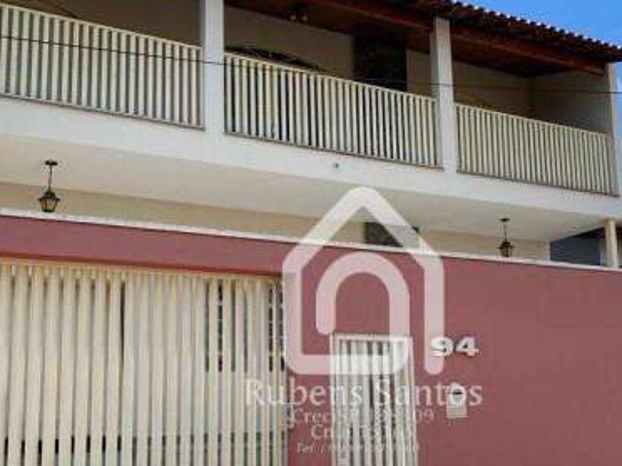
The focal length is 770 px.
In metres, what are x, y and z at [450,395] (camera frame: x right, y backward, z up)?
(1.25, -6.72, -1.45)

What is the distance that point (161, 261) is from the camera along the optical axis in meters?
5.80

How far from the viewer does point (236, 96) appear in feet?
32.7

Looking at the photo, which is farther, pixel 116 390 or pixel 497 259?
pixel 497 259

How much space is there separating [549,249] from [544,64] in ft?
10.8

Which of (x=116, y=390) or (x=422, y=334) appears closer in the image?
(x=116, y=390)

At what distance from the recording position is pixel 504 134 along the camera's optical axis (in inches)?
462

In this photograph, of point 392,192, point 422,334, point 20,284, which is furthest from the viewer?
point 392,192

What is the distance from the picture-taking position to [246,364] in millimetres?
6110

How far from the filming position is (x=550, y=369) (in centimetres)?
734

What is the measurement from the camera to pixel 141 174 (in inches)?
385

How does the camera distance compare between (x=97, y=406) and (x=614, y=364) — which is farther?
(x=614, y=364)

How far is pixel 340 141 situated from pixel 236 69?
166 cm

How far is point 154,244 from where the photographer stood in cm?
580

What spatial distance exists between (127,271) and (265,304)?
1.13 metres

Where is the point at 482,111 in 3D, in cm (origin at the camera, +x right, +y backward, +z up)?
(261, -1161, 185)

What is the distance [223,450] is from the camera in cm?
587

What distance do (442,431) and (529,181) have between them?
609cm

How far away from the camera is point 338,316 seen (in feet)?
21.0

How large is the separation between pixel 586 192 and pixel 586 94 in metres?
1.96

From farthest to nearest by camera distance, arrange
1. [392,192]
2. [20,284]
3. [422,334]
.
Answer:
[392,192]
[422,334]
[20,284]

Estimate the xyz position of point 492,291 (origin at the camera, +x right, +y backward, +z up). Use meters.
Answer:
(1.73, -7.16, -0.56)

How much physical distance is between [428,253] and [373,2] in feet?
17.7
